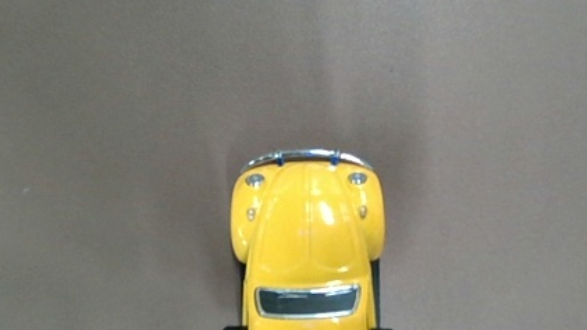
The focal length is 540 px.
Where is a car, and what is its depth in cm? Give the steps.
Position in the image: (306, 308)
Edges: (242, 320), (377, 320)
Span in pixels = 377 − 242 = 135 px
Physical span ≈ 3.9 cm
Distance from the camera = focal length × physical span / span in pixels = 540 × 3.9 / 135 = 15.6 cm
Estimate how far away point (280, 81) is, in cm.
17.7
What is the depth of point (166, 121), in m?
0.176
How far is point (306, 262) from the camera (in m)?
0.151
